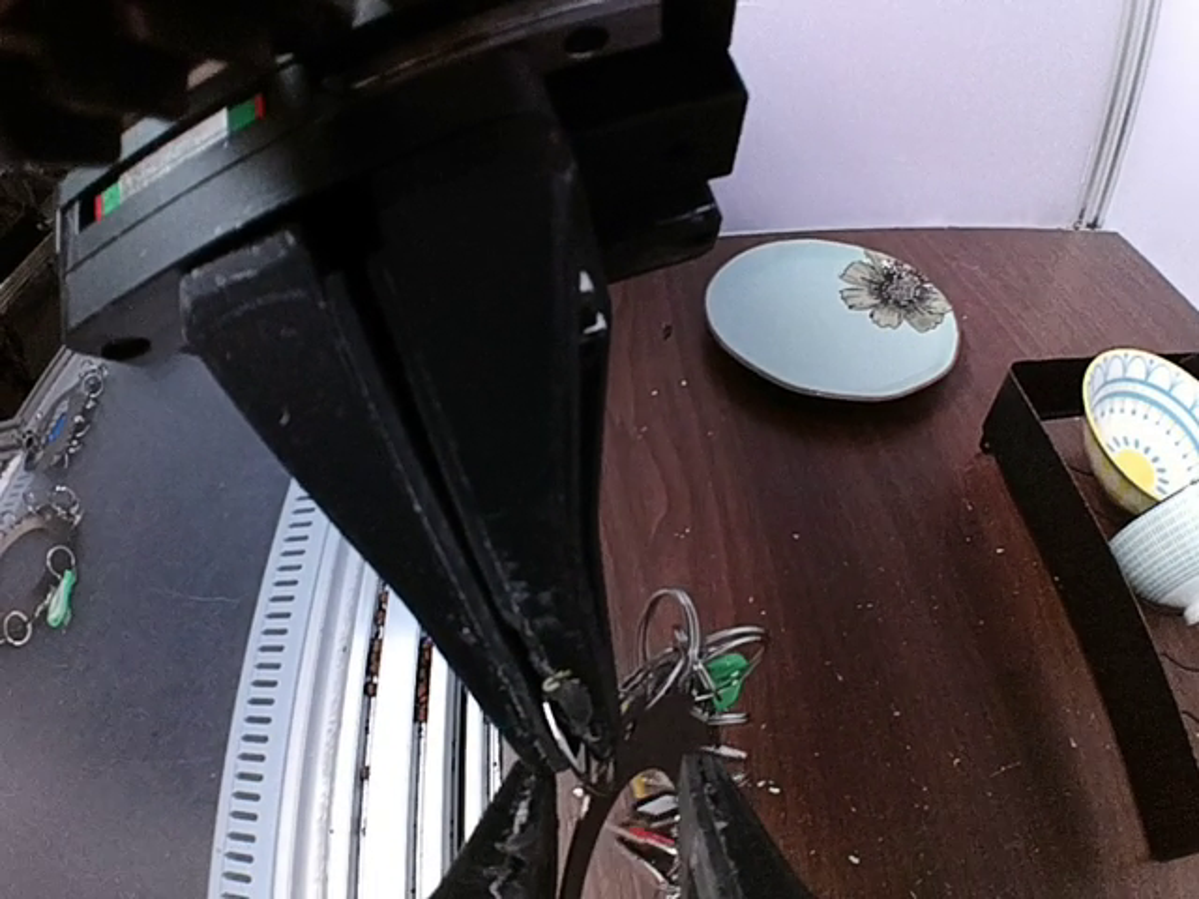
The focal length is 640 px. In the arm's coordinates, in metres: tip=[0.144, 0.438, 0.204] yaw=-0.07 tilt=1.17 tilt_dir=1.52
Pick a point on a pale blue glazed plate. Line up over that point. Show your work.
Pale blue glazed plate: pixel (830, 319)
Going straight down, the gripper lands at: (617, 785)
Gap right in the picture ≈ 0.160 m
Gap up in the picture ≈ 0.362 m
Picture right, in the arm's axes = (cos(yaw), sin(yaw)) = (cos(-0.07), sin(-0.07)) = (0.998, -0.070)
Picture up, in the arm's axes = (-sin(yaw), cos(yaw)) = (0.070, 0.998)
Move = gap right × picture right + gap up × picture up = 0.160 × (0.998, -0.070) + 0.362 × (0.070, 0.998) = (0.185, 0.350) m
Target = tip + move = (0.144, 0.438) + (0.185, 0.350) = (0.329, 0.788) m
Length of the move = √(0.185² + 0.350²) = 0.396 m
Lined up to begin with (within 0.02 m)? 0.396 ≥ 0.02, so no
